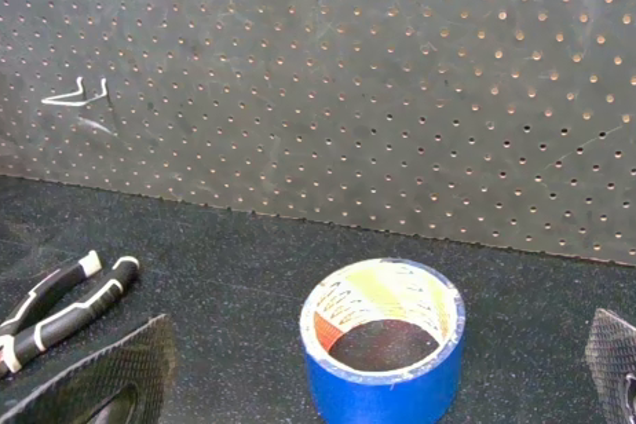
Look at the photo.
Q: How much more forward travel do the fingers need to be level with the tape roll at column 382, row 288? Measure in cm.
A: roughly 14.5 centimetres
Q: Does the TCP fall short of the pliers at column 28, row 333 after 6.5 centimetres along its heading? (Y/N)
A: Y
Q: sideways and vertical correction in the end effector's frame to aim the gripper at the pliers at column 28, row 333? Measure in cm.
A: left by 23.0 centimetres, then down by 14.9 centimetres
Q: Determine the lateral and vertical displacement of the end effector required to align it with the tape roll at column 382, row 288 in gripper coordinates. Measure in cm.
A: left by 0.3 centimetres, then down by 12.1 centimetres
